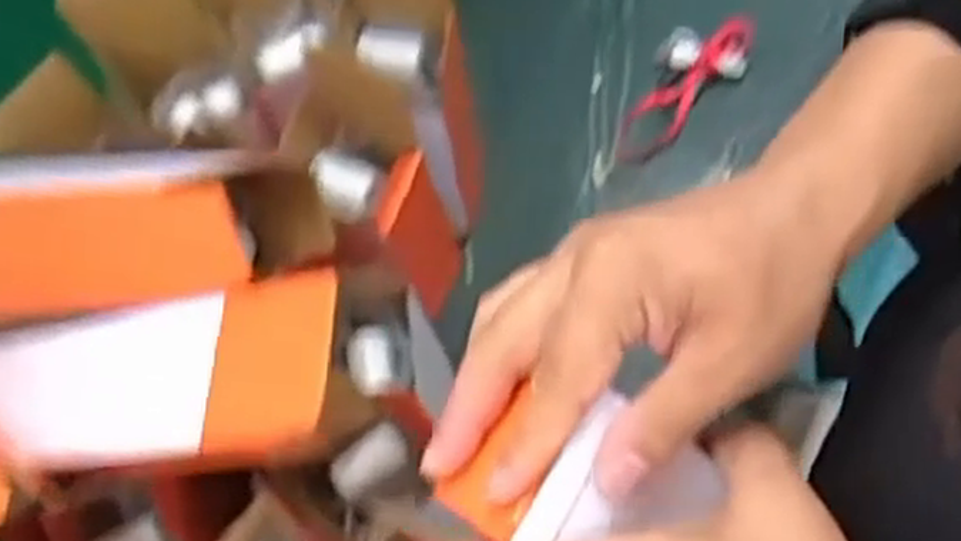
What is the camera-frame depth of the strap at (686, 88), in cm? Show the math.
Edge pixels: (621, 154), (754, 25)
Actual size across the view ≈ 13.6 cm
Size in pixels = sqrt((754 - 621)^2 + (154 - 25)^2) = 185 px
Focal length ≈ 1130 px
Distance from the camera = focal length * actual size / size in pixels = 1130 * 13.6 / 185 = 83.1 cm
